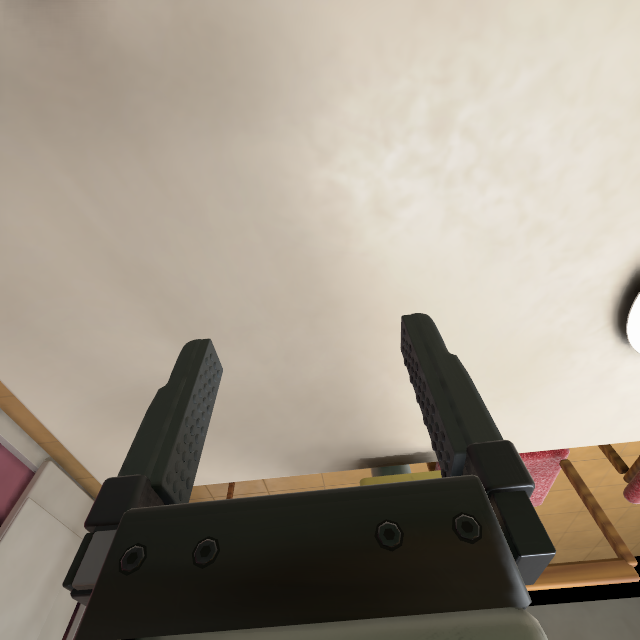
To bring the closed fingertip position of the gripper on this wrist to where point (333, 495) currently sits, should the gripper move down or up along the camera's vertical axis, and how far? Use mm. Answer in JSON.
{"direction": "down", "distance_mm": 24}

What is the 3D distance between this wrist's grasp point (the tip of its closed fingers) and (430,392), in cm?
5.1

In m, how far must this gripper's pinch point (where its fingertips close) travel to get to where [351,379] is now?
0.399

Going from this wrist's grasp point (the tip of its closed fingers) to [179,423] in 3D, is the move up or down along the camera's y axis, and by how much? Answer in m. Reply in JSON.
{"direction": "down", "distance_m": 0.020}

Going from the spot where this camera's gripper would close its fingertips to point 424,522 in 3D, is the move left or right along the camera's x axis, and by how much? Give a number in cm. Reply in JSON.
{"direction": "right", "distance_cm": 2.2}

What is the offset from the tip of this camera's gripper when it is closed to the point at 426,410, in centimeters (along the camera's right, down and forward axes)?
(3.5, 1.7, -3.0)

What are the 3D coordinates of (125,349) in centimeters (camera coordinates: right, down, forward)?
(-26.2, 4.0, 46.6)

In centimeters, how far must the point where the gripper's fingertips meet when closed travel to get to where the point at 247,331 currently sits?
33.8

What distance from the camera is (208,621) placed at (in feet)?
0.170

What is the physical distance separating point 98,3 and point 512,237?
43.1cm

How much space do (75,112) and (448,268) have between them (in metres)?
0.401

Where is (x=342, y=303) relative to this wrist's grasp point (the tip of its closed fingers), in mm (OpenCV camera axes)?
(33, -30, 305)

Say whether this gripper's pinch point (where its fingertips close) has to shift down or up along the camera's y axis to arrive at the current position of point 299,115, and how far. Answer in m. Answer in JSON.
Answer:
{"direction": "up", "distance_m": 0.193}

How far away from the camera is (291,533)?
60 mm

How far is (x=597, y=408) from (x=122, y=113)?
0.772 m

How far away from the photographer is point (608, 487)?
2718 mm

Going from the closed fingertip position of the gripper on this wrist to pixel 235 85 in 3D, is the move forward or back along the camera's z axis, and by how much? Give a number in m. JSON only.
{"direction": "forward", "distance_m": 0.166}

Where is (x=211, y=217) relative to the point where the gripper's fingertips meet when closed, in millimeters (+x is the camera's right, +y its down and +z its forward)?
(-110, -116, 234)

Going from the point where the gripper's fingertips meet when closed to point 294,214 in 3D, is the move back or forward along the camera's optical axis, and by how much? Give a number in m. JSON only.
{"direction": "forward", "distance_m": 0.235}

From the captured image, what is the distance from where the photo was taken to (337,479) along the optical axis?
8.185 ft
